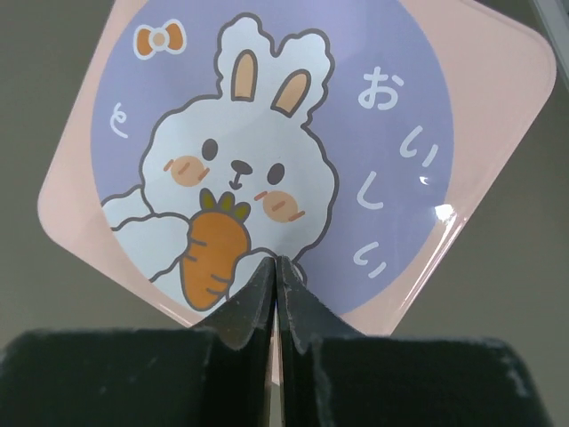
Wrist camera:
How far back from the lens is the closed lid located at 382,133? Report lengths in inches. Approximately 5.6 inches.
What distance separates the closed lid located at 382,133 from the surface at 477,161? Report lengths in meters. Approximately 0.040 meters.
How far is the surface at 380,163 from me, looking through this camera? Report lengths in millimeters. Approximately 144 millimeters.
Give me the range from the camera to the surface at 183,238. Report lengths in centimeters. Approximately 16.3 centimeters.
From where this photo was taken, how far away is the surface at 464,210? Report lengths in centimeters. Approximately 14.2 centimeters.
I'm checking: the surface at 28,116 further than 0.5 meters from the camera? No.
